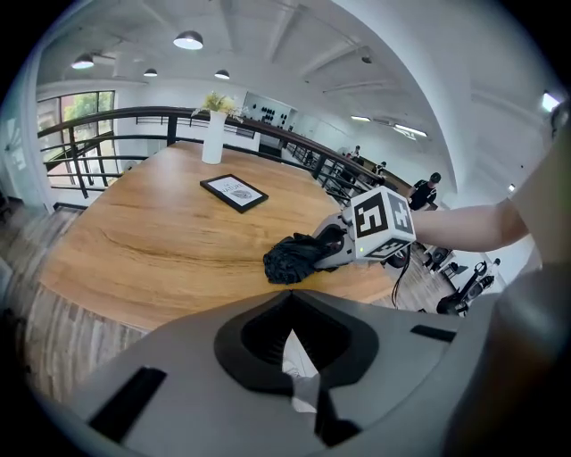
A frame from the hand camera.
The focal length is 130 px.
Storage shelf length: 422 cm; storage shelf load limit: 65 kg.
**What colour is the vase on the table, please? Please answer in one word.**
White

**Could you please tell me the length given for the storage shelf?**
The storage shelf's length is given as 422 cm.

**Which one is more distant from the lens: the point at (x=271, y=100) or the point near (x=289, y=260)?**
point at (x=271, y=100)

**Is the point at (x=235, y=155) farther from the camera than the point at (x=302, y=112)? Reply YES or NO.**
NO

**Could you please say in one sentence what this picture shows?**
A wide-angle view shows a wooden table in a bright indoor space, where a hand-held gripper with a marker cube is at a dark, crumpled item.

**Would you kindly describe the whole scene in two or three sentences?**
A wooden table stands beside a dark railing in a bright room with white walls and hanging lamps. On it are a vase with flowers, a framed picture lying flat and a dark bundled item, which a gripper with a black-and-white patterned cube is touching. A person's arm reaches in from the right, and other people can be seen in the background.

